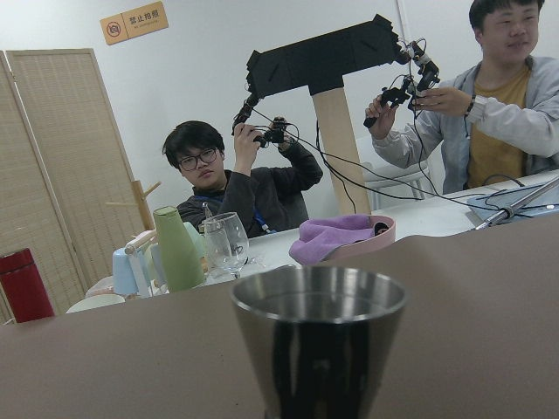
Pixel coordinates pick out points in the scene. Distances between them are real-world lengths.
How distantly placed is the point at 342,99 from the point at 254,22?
1.443 meters

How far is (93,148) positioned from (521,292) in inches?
77.33

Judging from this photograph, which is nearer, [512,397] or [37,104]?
[512,397]

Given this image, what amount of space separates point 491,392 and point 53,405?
416mm

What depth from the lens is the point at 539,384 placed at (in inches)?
11.19

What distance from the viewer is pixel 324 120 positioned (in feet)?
3.855

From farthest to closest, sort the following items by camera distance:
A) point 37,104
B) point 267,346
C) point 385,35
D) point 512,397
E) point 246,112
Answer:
point 37,104 > point 246,112 > point 385,35 > point 512,397 > point 267,346

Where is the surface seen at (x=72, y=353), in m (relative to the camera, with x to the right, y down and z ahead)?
(-0.276, 0.189, 0.538)

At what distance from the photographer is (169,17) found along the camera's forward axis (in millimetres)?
2361

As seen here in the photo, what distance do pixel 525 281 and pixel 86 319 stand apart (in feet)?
2.051

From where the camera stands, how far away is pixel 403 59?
1.151m

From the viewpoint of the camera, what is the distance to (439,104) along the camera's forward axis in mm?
1160

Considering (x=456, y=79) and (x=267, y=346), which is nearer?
(x=267, y=346)

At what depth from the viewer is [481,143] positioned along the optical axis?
4.270 ft

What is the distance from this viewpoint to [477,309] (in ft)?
1.304

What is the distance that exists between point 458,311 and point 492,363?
88 mm

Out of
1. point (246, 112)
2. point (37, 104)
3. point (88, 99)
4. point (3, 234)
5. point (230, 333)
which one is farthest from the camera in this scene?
point (88, 99)

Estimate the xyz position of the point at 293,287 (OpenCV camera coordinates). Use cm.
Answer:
(0.9, 5.4, 28.8)

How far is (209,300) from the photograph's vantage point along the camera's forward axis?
1.977 feet

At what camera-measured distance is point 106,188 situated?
198.9 cm

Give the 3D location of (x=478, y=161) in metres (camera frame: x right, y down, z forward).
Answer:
(0.654, -0.168, 1.340)

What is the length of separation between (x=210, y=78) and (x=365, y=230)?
1.894 m

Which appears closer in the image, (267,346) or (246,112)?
(267,346)
